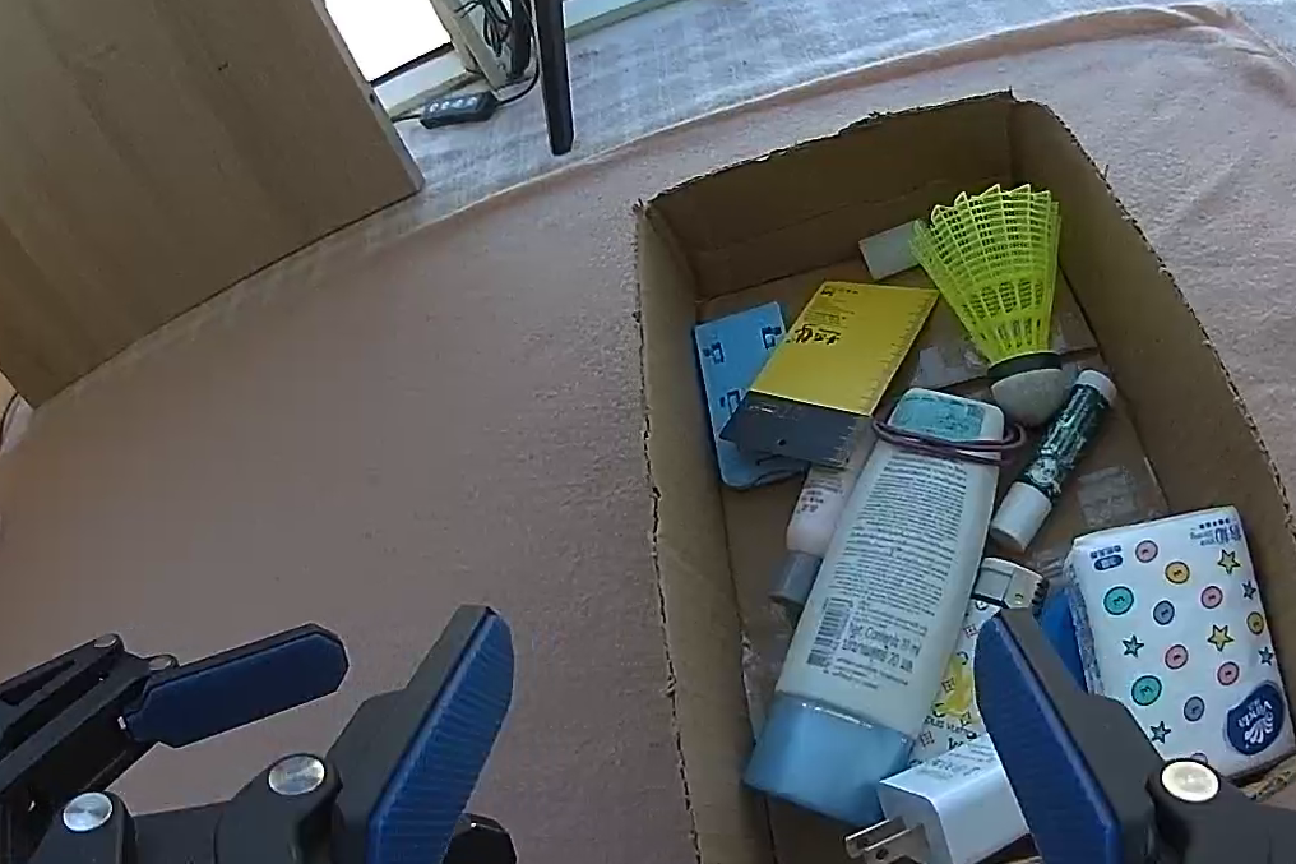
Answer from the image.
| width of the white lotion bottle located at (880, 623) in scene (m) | 0.046 |
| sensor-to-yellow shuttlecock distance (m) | 0.261 |
